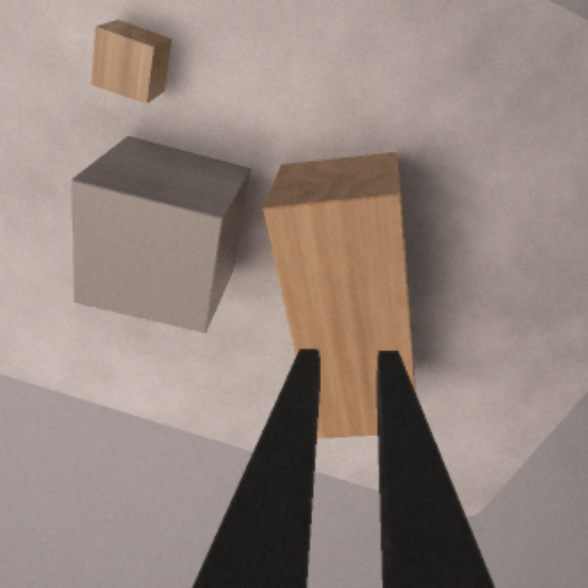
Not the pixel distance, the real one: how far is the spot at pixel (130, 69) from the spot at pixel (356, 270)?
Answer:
About 11.9 centimeters
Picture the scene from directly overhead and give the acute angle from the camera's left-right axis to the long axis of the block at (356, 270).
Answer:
About 80 degrees
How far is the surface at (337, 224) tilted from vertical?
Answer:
About 90 degrees
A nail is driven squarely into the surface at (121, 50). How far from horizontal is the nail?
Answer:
About 90 degrees
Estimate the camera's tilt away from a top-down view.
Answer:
About 33 degrees
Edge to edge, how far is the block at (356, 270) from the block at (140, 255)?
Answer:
About 1.5 centimeters
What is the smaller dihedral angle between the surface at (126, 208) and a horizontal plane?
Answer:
About 0 degrees
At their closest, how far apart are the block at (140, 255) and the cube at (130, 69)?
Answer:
About 2.4 centimeters
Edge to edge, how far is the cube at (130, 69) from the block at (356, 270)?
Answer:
About 5.9 centimeters
